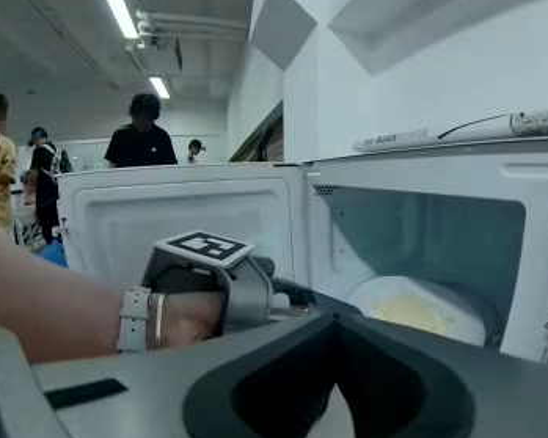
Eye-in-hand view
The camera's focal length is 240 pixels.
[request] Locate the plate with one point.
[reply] (415, 306)
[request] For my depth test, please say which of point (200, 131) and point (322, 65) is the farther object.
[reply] Point (200, 131) is the farther one.
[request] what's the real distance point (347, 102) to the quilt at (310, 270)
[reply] I don't see a quilt.
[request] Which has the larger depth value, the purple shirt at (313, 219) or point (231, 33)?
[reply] I don't see a purple shirt.
